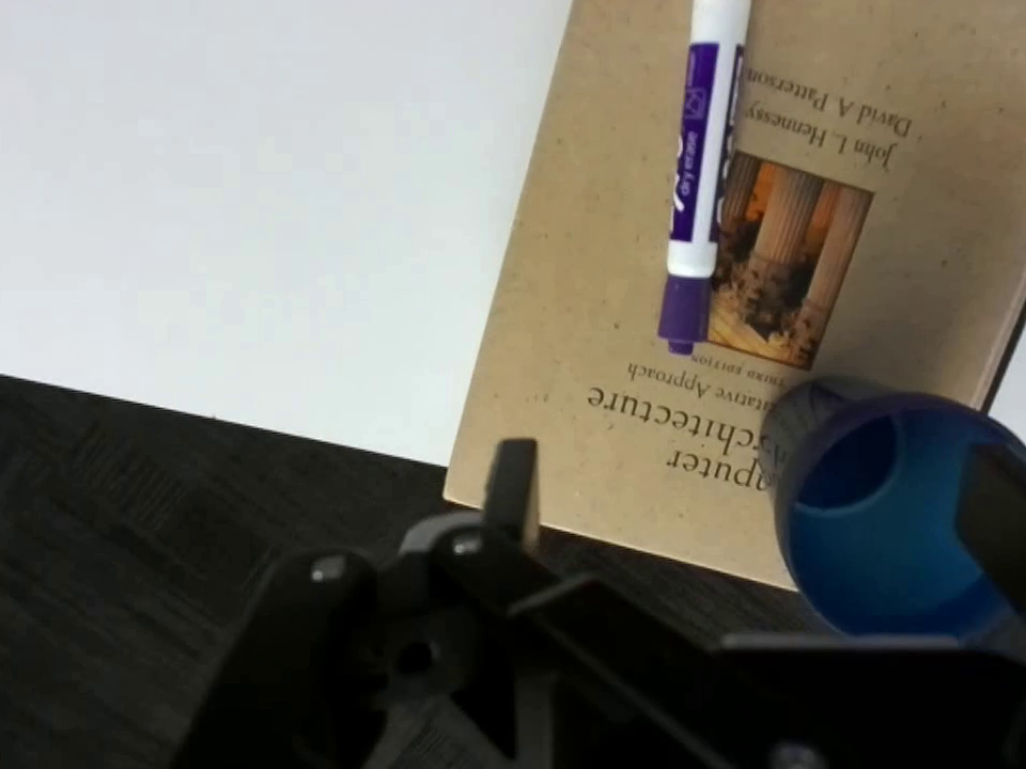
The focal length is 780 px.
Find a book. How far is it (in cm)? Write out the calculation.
Location: (925, 108)
Opposite edges: (526, 179), (1023, 312)
Size in the image = sqrt((1023 - 526)^2 + (312 - 179)^2) = 514 px
Real size: about 18.9 cm
Distance from the camera = focal length * real size / size in the image = 780 * 18.9 / 514 = 28.7 cm
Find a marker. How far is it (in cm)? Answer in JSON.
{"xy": [706, 49], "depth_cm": 26.3}
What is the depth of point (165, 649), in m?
1.099
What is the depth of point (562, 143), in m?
0.274
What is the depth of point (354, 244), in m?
0.373
